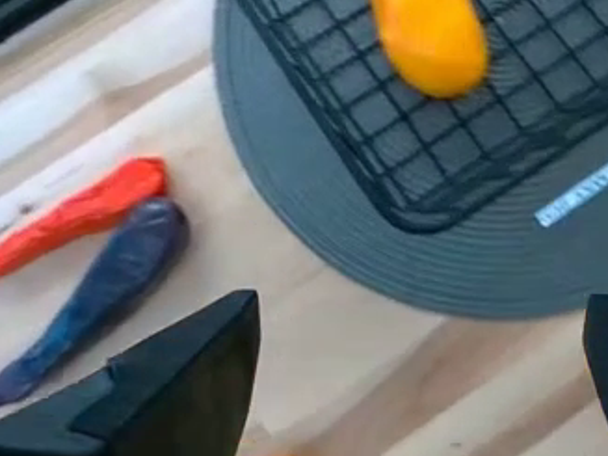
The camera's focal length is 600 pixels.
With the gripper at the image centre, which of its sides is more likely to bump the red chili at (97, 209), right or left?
left

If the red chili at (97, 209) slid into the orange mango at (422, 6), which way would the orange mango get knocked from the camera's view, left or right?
right

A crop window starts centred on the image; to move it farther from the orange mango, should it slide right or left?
left

